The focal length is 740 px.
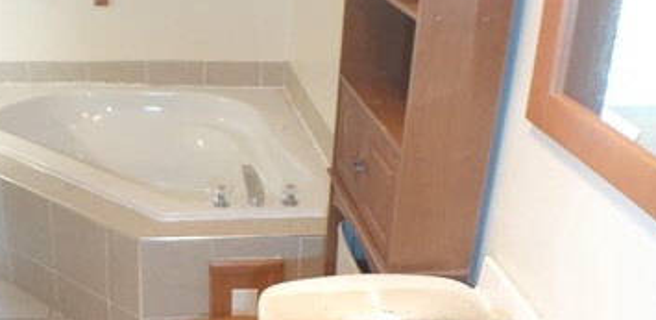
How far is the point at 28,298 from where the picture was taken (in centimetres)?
267

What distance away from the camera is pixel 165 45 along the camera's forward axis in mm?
3514

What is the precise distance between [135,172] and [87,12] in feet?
2.59

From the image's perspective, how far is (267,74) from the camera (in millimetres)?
3624

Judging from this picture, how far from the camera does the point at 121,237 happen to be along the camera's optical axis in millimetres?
2277

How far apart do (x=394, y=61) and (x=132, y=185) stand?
48.8 inches

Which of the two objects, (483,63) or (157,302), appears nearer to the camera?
(483,63)

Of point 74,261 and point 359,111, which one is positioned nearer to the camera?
point 359,111

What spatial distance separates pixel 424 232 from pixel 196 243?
44.0 inches

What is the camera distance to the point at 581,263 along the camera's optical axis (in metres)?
1.11

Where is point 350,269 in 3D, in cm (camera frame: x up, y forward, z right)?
(-25, 172, 5)

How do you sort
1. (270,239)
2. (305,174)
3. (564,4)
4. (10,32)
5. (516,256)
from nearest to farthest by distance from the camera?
(564,4), (516,256), (270,239), (305,174), (10,32)

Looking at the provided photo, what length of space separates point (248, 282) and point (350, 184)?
0.87 metres

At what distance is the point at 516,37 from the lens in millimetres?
1265

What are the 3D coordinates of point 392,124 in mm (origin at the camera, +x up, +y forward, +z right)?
(63, 1363, 115)

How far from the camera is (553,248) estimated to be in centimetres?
119

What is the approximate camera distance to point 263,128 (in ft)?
10.6

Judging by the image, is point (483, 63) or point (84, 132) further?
point (84, 132)

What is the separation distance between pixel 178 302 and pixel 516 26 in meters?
1.50

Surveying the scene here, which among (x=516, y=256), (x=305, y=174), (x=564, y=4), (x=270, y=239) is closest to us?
(x=564, y=4)

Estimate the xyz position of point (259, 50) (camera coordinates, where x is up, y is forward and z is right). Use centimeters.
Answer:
(53, 359, -33)

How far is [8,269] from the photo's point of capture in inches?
108

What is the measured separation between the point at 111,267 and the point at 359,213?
1142mm
